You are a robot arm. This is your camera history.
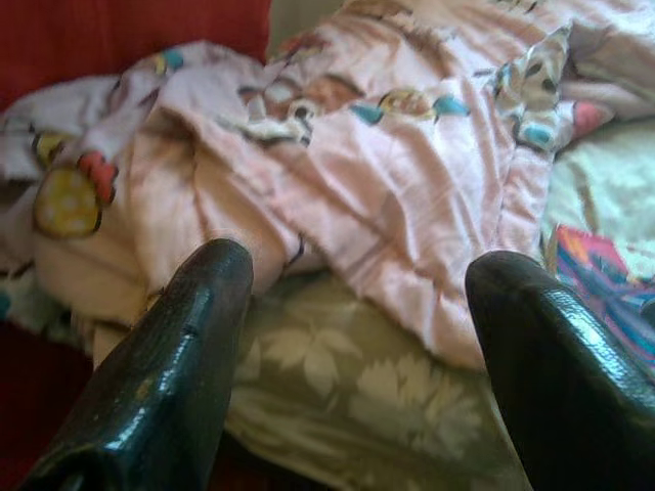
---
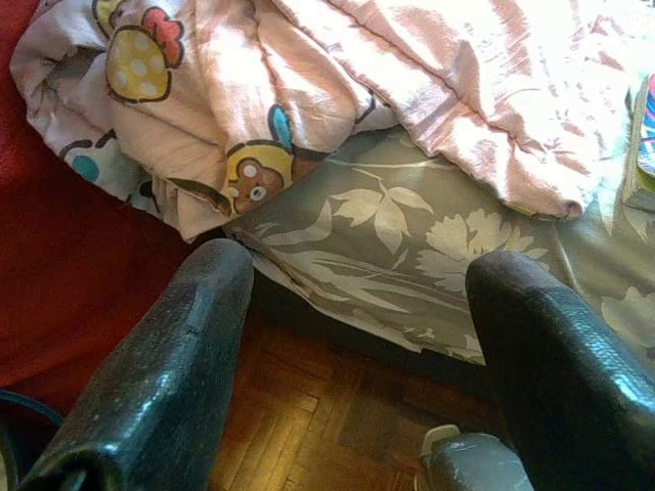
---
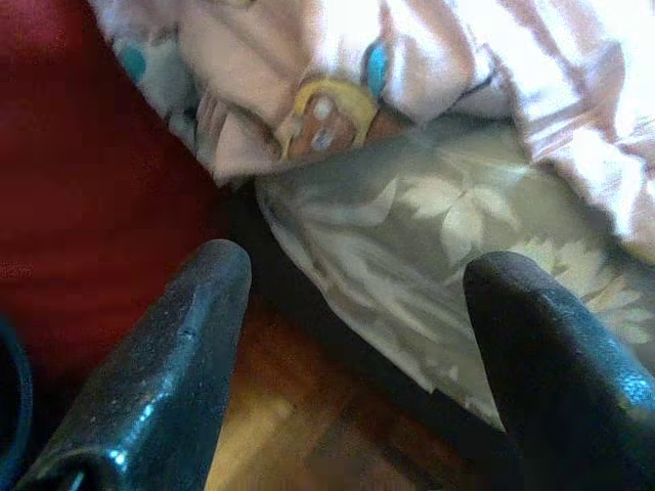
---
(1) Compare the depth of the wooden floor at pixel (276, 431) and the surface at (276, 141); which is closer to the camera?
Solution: the surface at (276, 141)
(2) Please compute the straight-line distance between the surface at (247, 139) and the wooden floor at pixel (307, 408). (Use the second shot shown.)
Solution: 19.4 inches
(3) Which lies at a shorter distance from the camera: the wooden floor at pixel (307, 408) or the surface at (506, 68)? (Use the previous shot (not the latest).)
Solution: the surface at (506, 68)
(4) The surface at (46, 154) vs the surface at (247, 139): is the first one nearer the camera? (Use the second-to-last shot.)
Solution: nope
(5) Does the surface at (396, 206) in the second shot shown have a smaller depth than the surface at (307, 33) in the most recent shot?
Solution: nope
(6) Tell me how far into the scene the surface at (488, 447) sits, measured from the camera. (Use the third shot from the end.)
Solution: 12.6 inches
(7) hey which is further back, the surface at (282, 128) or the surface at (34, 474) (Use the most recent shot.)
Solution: the surface at (282, 128)
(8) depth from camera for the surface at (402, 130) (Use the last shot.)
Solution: 11.0 inches
